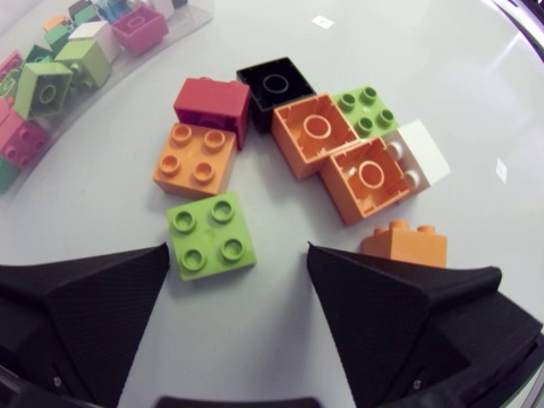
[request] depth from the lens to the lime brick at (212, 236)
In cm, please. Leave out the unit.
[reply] 10.1
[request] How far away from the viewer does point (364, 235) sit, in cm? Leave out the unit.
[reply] 12.5
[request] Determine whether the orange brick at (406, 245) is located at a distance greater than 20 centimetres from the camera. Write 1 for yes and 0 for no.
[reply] 0
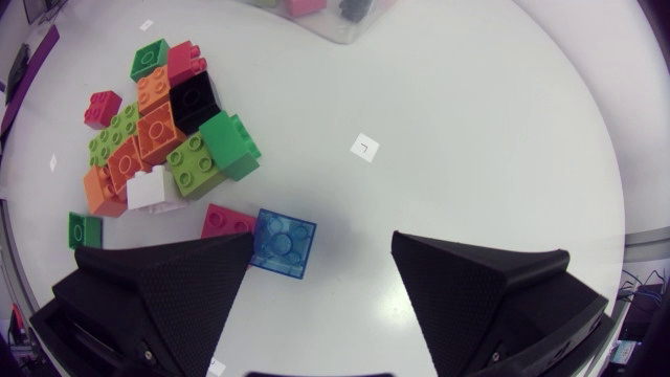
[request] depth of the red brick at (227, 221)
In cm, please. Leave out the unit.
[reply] 12.5
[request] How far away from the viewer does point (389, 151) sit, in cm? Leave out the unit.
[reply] 15.9
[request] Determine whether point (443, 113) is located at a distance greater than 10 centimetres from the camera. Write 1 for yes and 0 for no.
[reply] 1
